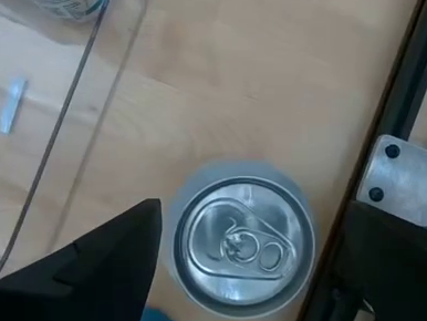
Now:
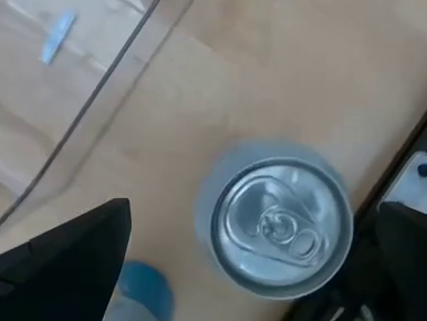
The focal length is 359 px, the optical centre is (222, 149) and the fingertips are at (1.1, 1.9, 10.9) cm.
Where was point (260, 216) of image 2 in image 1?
[221, 239]
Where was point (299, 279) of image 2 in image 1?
[272, 293]
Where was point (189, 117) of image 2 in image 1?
[156, 153]
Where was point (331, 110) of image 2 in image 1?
[291, 115]
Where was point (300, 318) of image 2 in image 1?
out of view
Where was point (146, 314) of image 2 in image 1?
out of view
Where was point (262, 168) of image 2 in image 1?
[213, 192]
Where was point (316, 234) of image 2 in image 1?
[281, 245]
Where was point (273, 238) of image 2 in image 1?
[238, 258]
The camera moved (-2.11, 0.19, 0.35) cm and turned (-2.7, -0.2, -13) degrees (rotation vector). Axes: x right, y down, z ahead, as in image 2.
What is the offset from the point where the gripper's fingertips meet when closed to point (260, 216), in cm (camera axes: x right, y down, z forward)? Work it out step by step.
In image 1: (221, 239)
Lens distortion: small
Without the rotation = (221, 239) rotated by (2.7, 0.2, 13) degrees = (204, 219)
Shift in x = 204 - 260 = -56 px
Pixels from centre = 204 - 222 = -18 px
Depth = (focal length * move right - pixels from centre * move ahead) / shift = (359 * (-2.11) - (-18) * 0.35) / (-56) = (-757.49 - (-6.3)) / (-56) = -751.19 / (-56) = 13.4 cm
Right of the camera = (x - centre x) * depth / focal length = (260 - 222) * 13.4 / 359 = 1.4 cm
Down from the camera = (y - centre y) * depth / focal length = (216 - 149) * 13.4 / 359 = 2.5 cm
From the fingertips = (right, down, depth) - fingertips = (1.4, 2.5, 13.4) - (1.1, 1.9, 10.9) = (0.3, 0.6, 2.5) cm
Between the fingers? no
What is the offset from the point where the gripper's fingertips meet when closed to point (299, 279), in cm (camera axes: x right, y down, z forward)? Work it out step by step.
In image 1: (272, 293)
Lens distortion: small
Without the rotation = (272, 293) rotated by (2.7, 0.2, 13) degrees = (241, 281)
Shift in x = 241 - 299 = -58 px
Pixels from centre = 241 - 222 = 19 px
Depth = (focal length * move right - pixels from centre * move ahead) / shift = (359 * (-2.11) - 19 * 0.35) / (-58) = (-757.49 - 6.65) / (-58) = -764.14 / (-58) = 13.2 cm
Right of the camera = (x - centre x) * depth / focal length = (299 - 222) * 13.2 / 359 = 2.8 cm
Down from the camera = (y - centre y) * depth / focal length = (279 - 149) * 13.2 / 359 = 4.8 cm
From the fingertips = (right, down, depth) - fingertips = (2.8, 4.8, 13.2) - (1.1, 1.9, 10.9) = (1.7, 2.9, 2.3) cm
Between the fingers? no
